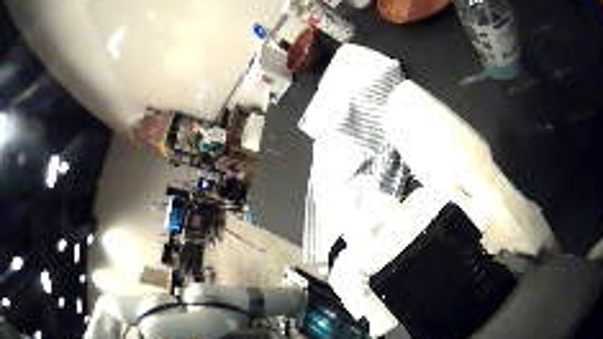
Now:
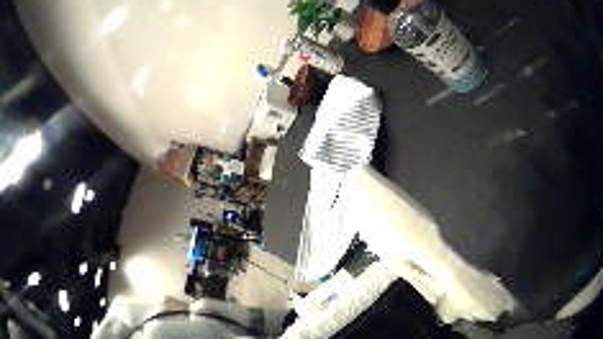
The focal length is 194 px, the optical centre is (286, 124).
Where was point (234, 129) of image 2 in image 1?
[216, 95]
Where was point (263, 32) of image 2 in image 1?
out of view
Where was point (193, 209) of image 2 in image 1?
[169, 177]
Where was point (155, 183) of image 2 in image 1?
[129, 151]
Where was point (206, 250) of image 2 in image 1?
[183, 219]
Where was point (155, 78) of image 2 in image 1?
[133, 37]
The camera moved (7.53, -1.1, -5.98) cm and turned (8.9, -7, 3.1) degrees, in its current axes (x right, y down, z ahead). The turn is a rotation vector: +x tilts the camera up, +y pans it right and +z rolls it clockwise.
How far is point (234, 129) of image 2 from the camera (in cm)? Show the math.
In image 1: (216, 95)
Lens distortion: small
With the camera's turn undone = (216, 95) rotated by (-8.9, 7, -3.1) degrees = (242, 129)
Shift in x = 242 - 234 = 8 px, too small to triangulate
Estimated depth ≈ 193.1 cm
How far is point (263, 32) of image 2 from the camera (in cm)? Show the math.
In image 1: out of view, so can't triangulate
Estimated depth ≈ 93.5 cm
